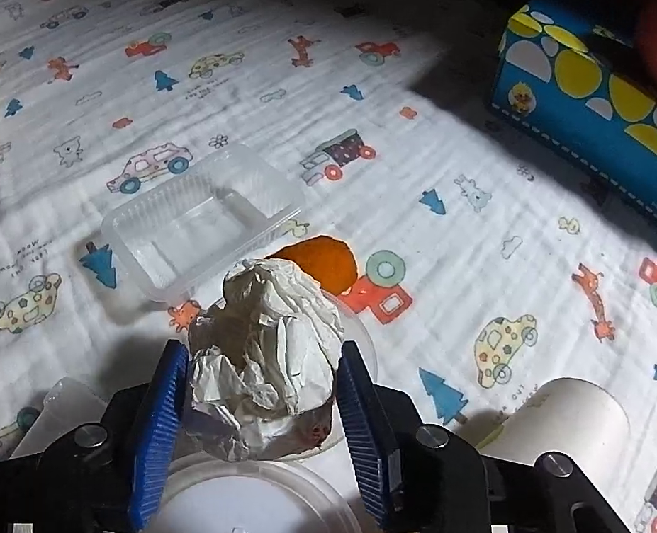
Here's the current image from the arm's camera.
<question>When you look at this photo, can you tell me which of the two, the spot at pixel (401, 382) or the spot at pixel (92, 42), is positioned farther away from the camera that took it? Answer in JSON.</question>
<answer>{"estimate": "spot at pixel (92, 42)"}</answer>
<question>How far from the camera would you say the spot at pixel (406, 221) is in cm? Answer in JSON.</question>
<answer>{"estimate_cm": 24.2}</answer>
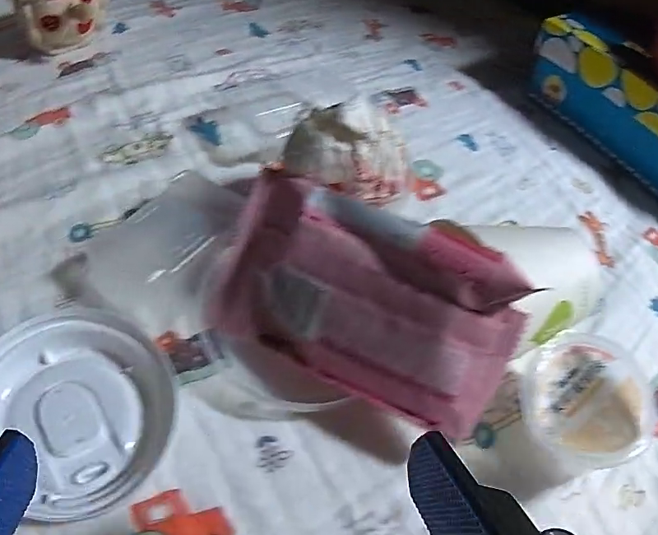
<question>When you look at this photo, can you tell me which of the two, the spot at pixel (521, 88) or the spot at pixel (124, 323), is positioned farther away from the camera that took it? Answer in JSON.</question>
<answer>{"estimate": "spot at pixel (521, 88)"}</answer>
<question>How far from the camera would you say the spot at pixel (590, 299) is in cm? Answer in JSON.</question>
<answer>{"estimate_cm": 23.3}</answer>
